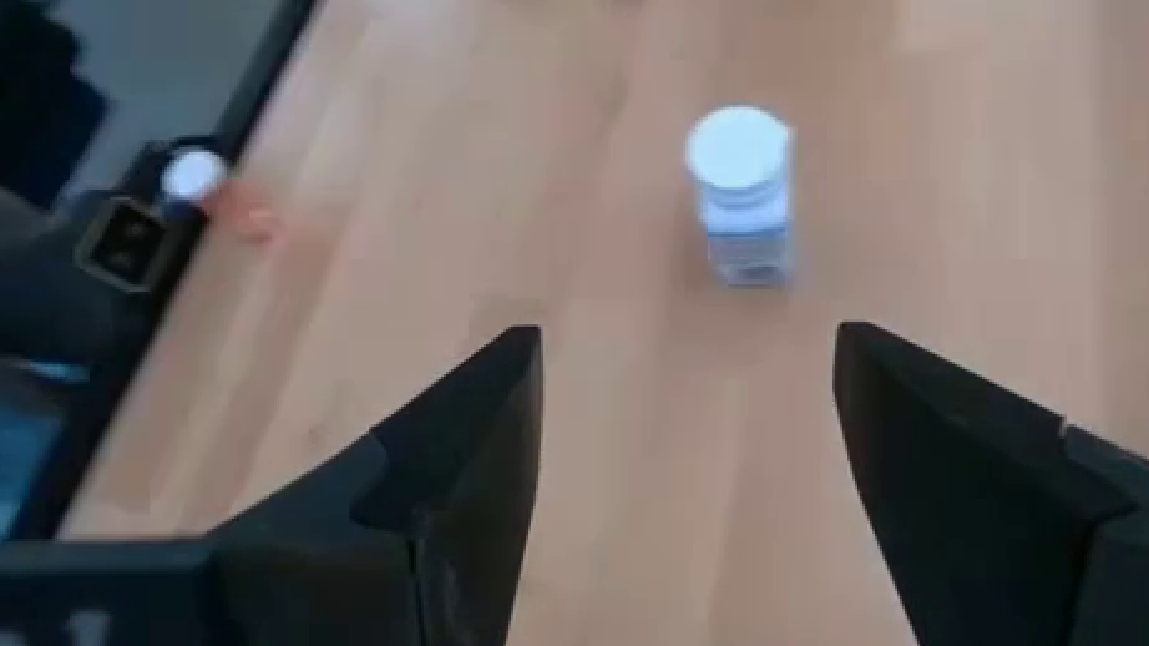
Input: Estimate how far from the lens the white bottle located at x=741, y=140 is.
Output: 32.1 centimetres
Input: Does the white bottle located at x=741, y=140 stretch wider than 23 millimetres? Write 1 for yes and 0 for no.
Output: 1
